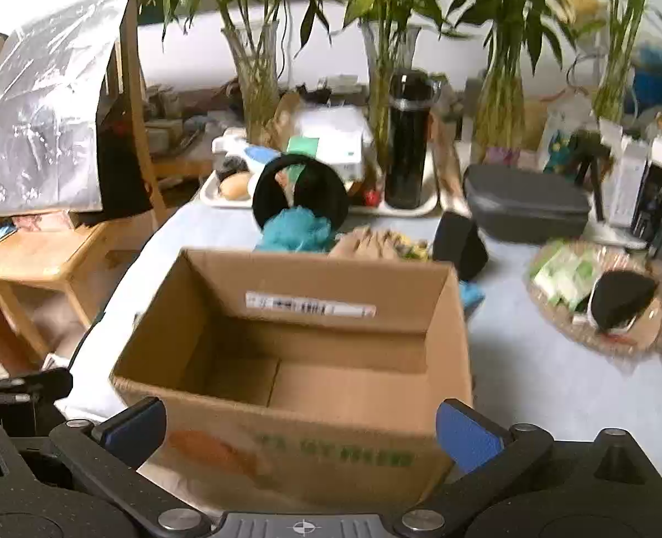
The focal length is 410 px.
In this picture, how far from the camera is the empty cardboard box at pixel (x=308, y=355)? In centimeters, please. Approx. 45.8 cm
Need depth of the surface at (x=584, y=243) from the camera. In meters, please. Approx. 0.596 m
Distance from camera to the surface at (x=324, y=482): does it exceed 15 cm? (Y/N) Y
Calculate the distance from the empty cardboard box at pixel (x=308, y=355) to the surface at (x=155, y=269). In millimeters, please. Approx. 317 mm
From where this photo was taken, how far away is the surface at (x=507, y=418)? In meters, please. Approx. 0.415 m
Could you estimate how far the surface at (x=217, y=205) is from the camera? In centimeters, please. Approx. 72.3 cm
